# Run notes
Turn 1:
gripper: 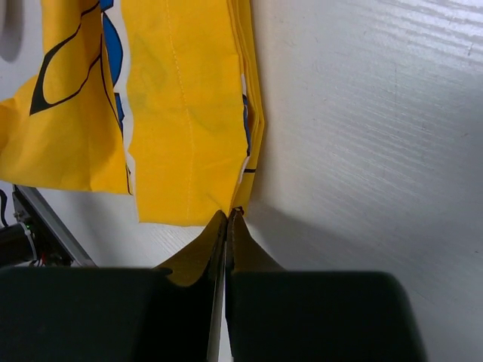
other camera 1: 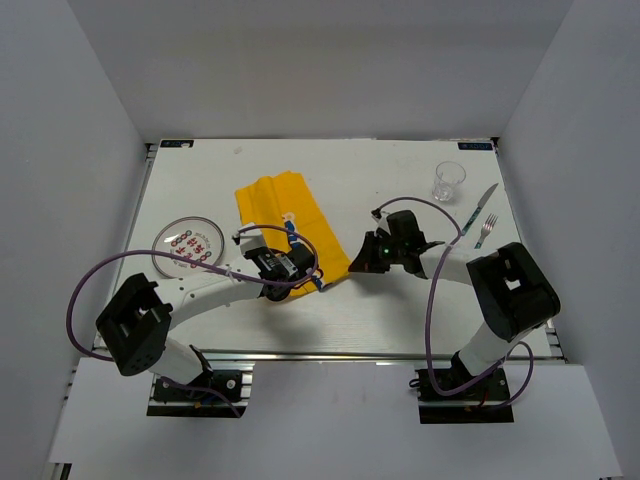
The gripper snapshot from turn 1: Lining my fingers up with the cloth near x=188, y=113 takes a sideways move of 1 inch left.
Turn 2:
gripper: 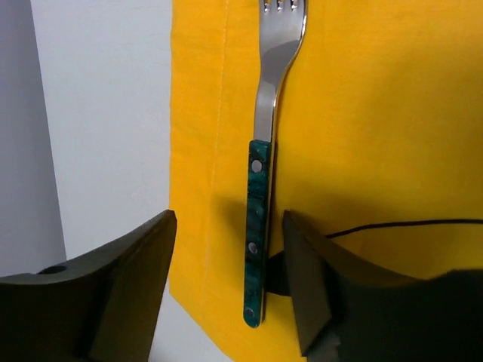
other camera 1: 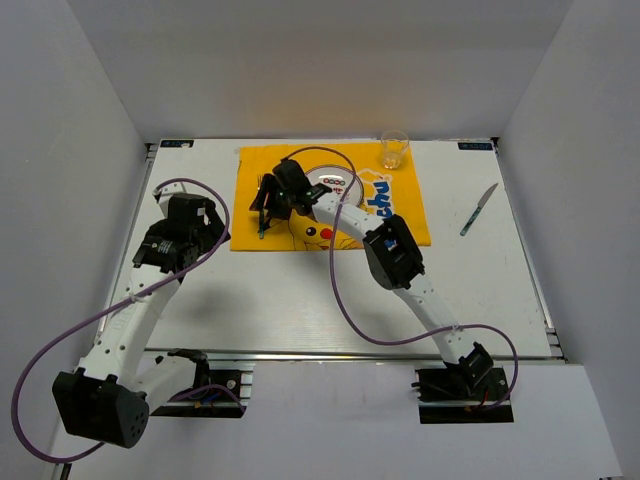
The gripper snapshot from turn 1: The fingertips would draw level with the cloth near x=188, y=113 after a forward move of 2 inches.
